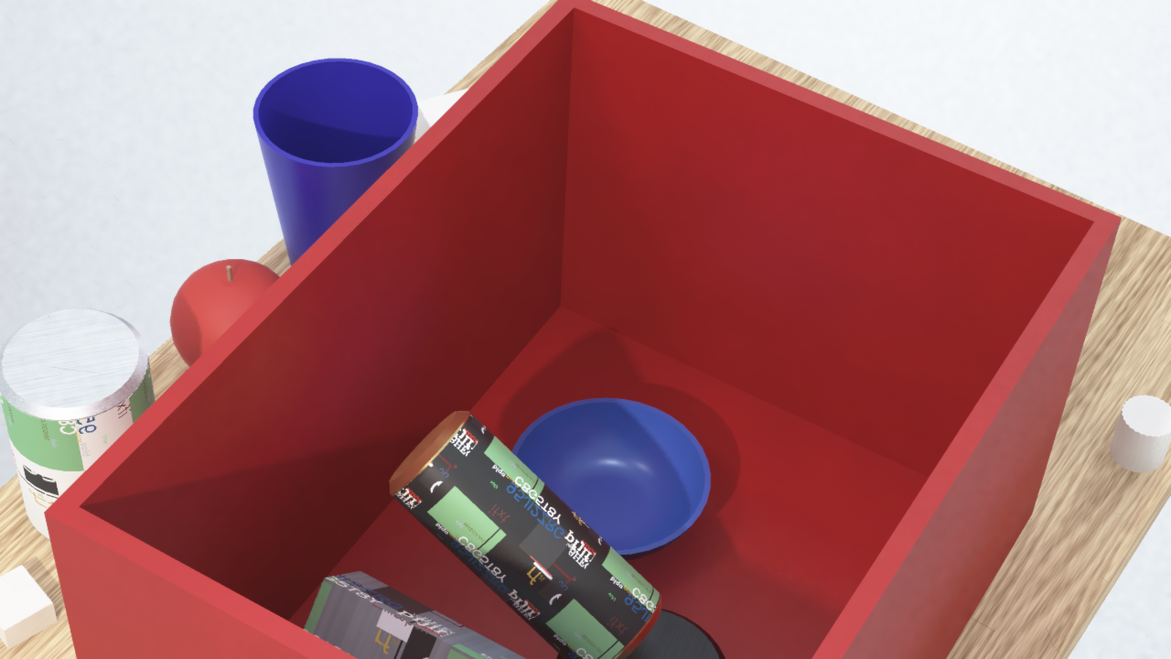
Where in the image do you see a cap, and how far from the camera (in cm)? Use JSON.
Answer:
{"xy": [1142, 434], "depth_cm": 117.8}

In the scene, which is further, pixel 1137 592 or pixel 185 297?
pixel 1137 592

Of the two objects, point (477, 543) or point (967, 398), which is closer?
point (477, 543)

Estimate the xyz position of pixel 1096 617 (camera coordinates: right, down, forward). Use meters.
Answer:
(0.515, 0.290, 2.218)

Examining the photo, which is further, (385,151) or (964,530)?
(385,151)

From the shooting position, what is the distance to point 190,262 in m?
2.510

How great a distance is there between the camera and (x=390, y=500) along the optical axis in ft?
3.801

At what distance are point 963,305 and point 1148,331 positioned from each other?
0.228 meters

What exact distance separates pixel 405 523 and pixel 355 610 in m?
0.146

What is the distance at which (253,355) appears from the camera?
0.955 metres

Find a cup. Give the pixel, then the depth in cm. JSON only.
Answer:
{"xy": [329, 130], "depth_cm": 126.3}

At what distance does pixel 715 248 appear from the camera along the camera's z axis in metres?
1.162

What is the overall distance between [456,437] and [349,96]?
316 millimetres

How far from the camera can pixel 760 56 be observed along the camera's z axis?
142.9cm

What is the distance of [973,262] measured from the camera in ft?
3.509

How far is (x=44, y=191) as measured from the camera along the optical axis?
101.54 inches

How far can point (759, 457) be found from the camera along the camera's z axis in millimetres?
1192

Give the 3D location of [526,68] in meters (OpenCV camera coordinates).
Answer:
(-0.029, -0.129, 1.085)

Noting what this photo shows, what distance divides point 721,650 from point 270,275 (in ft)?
1.045
